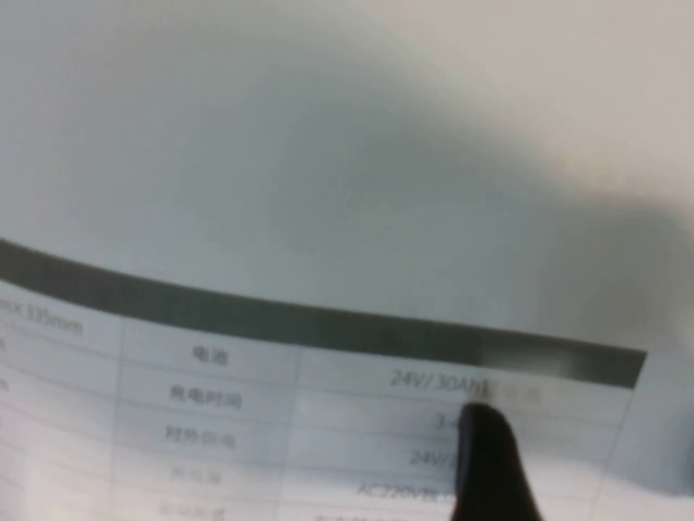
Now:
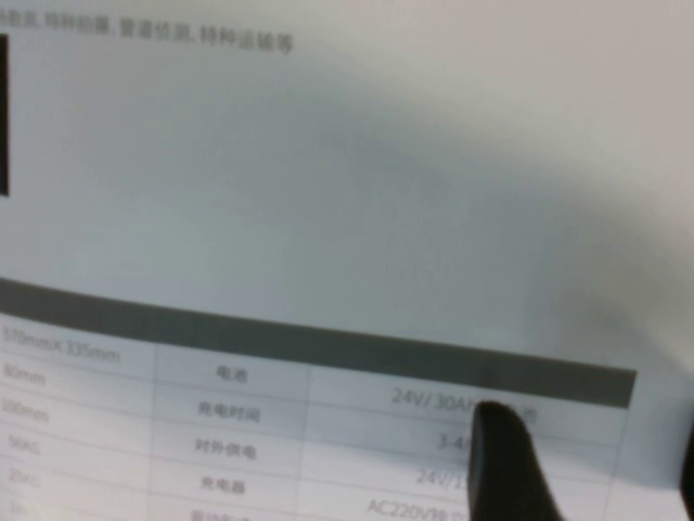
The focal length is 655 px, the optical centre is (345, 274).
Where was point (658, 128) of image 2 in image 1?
out of view
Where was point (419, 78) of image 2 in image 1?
out of view
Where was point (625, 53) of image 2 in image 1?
out of view
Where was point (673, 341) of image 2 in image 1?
out of view
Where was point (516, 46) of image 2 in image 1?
out of view
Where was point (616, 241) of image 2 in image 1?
out of view
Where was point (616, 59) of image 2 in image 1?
out of view
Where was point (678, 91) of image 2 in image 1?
out of view
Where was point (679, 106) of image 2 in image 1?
out of view
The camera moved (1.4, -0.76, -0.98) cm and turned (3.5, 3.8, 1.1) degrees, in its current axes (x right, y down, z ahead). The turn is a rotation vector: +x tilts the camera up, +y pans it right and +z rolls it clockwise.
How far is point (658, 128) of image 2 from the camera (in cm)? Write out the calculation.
Same point in image 1: out of view, so can't triangulate
Depth by eye ~ 11.3 cm
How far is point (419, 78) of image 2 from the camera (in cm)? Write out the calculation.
Same point in image 1: out of view, so can't triangulate
Depth by eye ~ 11.8 cm
